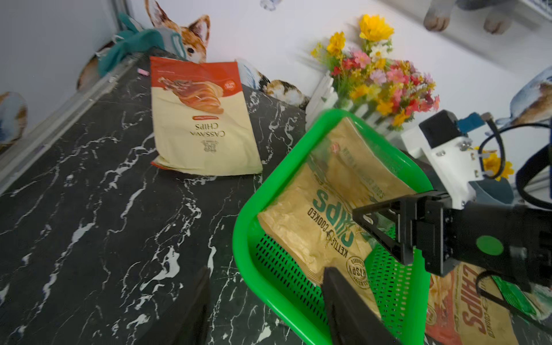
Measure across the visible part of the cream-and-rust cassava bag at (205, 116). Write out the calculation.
Real span: about 19.1 cm
Endpoints: (152, 118), (248, 115)
Apparent span = sqrt((248 - 152)^2 + (118 - 115)^2) = 96 px
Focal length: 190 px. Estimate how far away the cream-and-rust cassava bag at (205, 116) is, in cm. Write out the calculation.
Depth = focal length * real span / apparent span = 190 * 19.1 / 96 = 37.8 cm
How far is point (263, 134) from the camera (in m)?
0.45
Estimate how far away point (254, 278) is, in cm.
21.3
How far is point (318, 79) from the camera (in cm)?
48.9
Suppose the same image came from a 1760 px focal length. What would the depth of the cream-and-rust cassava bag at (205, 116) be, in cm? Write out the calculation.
Depth = focal length * real span / apparent span = 1760 * 19.1 / 96 = 350.2 cm
